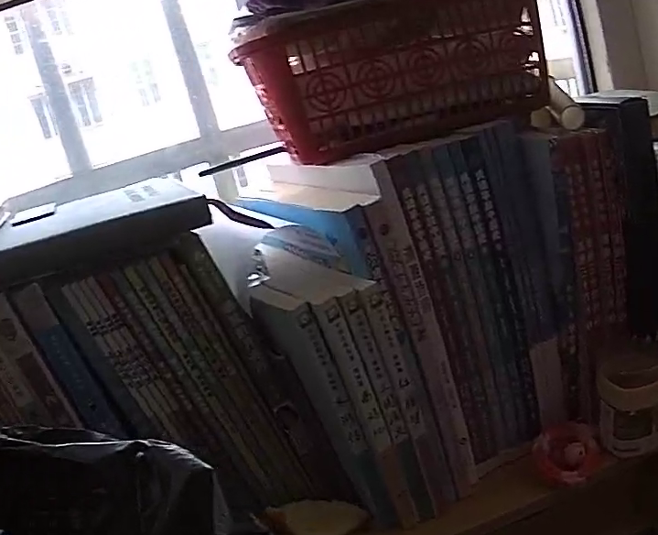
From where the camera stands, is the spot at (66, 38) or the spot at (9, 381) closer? the spot at (9, 381)
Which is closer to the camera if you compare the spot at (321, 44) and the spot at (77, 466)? the spot at (77, 466)
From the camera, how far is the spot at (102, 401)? approx. 386 mm
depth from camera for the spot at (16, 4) approx. 439 mm
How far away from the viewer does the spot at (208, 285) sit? approx. 399 mm
